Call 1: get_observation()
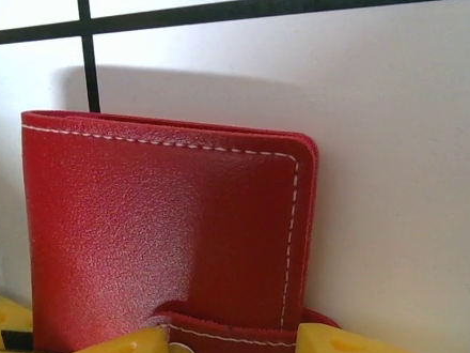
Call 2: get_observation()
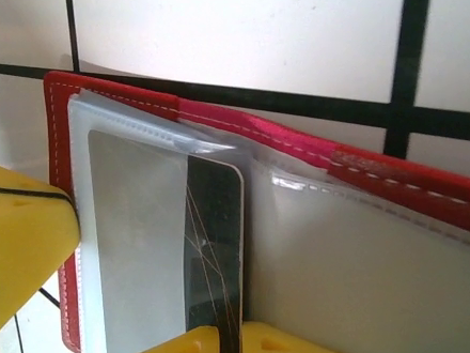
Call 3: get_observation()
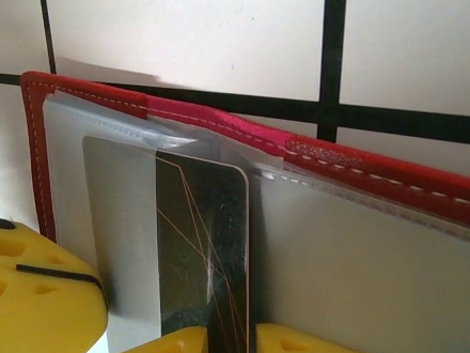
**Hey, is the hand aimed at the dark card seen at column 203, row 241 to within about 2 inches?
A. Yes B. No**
A. Yes

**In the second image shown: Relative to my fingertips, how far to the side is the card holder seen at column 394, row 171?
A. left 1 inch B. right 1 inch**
B. right 1 inch

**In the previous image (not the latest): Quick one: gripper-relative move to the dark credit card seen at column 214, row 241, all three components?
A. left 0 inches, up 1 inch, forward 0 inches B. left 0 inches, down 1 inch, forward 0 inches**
A. left 0 inches, up 1 inch, forward 0 inches

